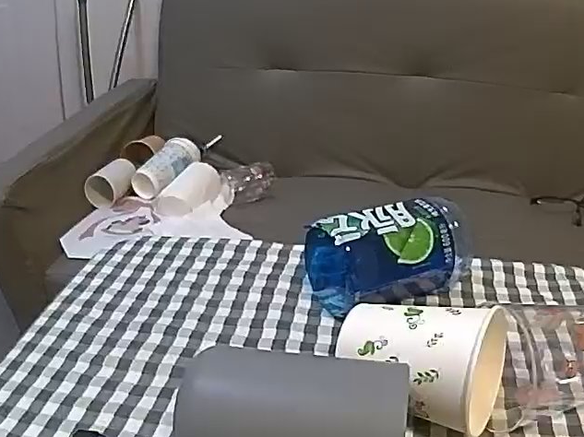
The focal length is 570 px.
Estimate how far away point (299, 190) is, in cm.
112.9
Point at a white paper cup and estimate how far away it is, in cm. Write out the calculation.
Pixel: (451, 350)
Edges: (419, 416), (422, 306)
Size in the image = sqrt((422 - 419)**2 + (416 - 306)**2) = 110 px
Actual size ~ 5.8 cm
Depth = focal length * actual size / size in the image = 570 * 5.8 / 110 = 30.1 cm
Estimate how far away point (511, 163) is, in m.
1.143
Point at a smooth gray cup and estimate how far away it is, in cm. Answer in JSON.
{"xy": [281, 425], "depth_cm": 23.2}
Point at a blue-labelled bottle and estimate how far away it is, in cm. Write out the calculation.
Pixel: (395, 250)
Edges: (306, 275), (465, 231)
Size in the image = sqrt((465 - 306)**2 + (275 - 231)**2) = 165 px
Actual size ~ 12.1 cm
Depth = focal length * actual size / size in the image = 570 * 12.1 / 165 = 41.8 cm
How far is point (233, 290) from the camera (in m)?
0.428
